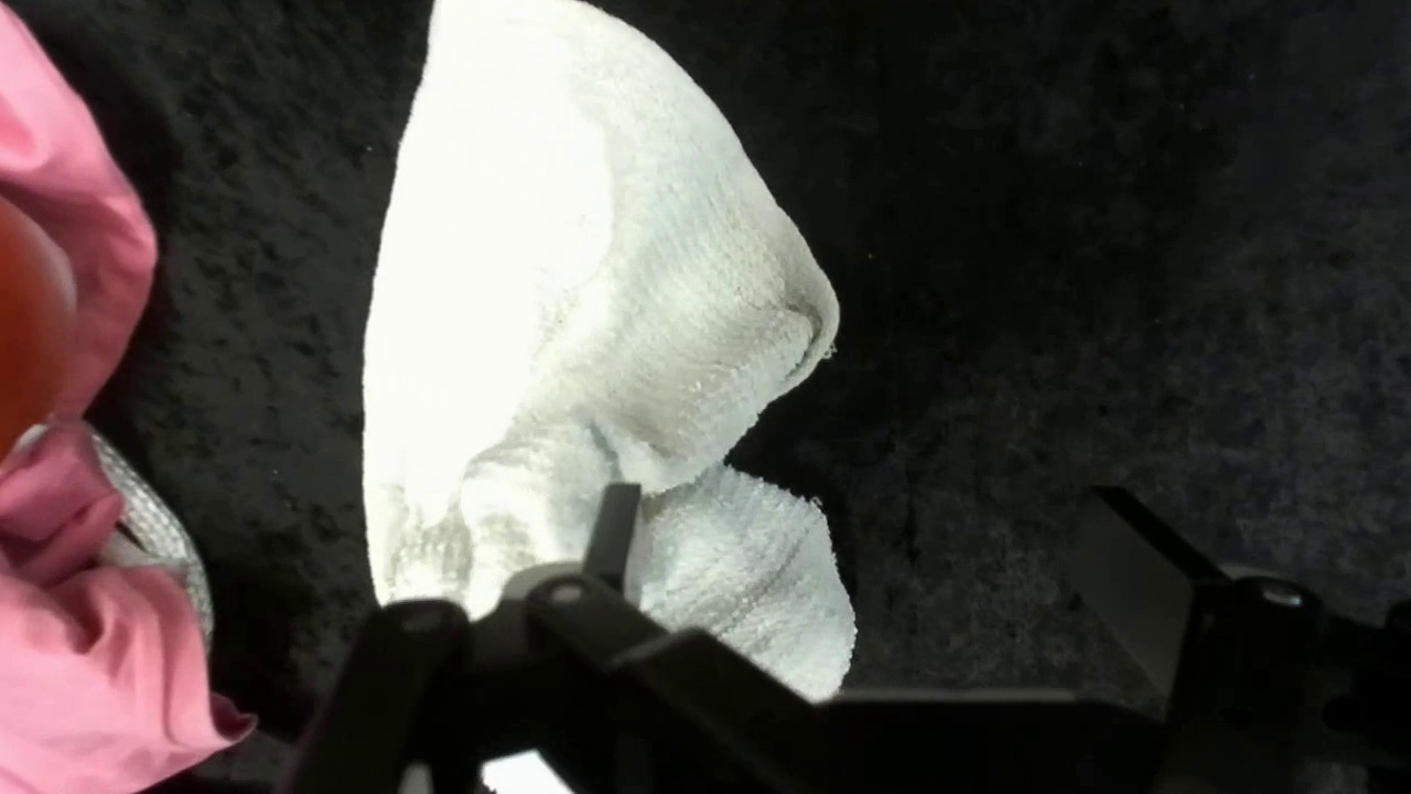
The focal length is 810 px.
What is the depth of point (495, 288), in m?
0.22
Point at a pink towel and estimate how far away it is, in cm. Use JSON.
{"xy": [115, 718], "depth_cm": 22.6}
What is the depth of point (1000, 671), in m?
0.29
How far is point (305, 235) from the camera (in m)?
0.25
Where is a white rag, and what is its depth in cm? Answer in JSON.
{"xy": [604, 304], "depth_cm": 21.7}
